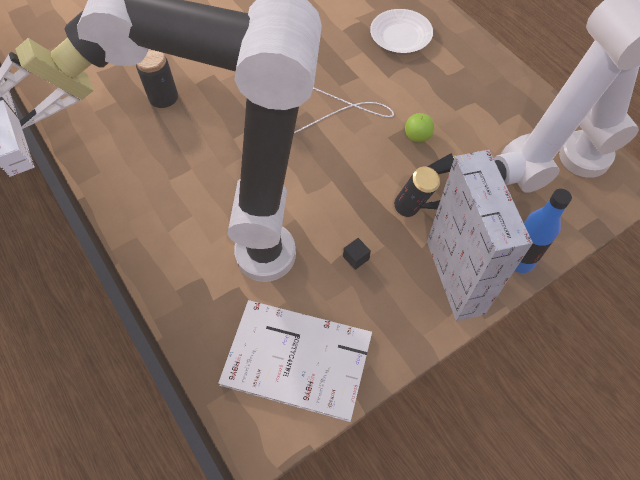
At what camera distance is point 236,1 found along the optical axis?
4.979ft

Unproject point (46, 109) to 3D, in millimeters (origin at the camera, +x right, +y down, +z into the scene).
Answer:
(-413, -197, 870)

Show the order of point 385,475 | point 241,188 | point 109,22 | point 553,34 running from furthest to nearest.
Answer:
point 553,34, point 385,475, point 241,188, point 109,22

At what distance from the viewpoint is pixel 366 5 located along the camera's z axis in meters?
1.507

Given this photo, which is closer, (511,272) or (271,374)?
(511,272)

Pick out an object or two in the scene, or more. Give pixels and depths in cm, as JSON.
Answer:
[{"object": "block", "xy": [356, 253], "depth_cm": 111.4}, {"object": "plate", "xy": [401, 30], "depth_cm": 145.6}]

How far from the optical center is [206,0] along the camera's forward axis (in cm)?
152.0

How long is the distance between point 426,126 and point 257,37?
0.678 meters

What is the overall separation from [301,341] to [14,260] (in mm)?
1504

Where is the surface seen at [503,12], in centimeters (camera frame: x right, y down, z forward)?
(86.4, -107.1, 271.0)

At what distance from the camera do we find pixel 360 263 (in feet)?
3.711

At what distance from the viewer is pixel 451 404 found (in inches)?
72.36

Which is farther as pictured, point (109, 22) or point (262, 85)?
point (109, 22)

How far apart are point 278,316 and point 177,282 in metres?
0.217

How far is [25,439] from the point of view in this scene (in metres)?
1.794

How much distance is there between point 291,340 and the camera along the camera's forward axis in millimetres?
1053

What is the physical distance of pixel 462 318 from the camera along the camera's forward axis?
3.540 feet

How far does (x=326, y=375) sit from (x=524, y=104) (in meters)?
0.792
